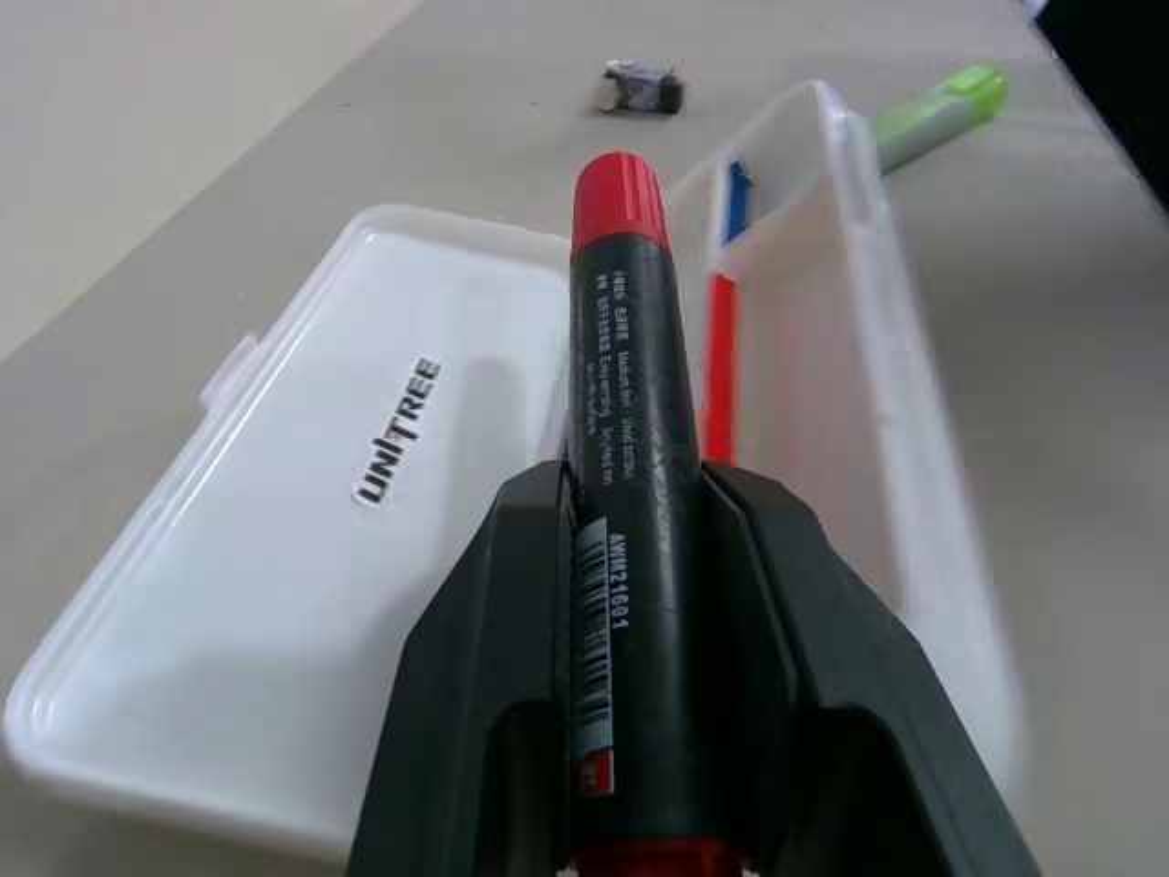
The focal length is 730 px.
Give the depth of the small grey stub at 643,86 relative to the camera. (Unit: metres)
0.344m.

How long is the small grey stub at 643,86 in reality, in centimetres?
4.1cm.

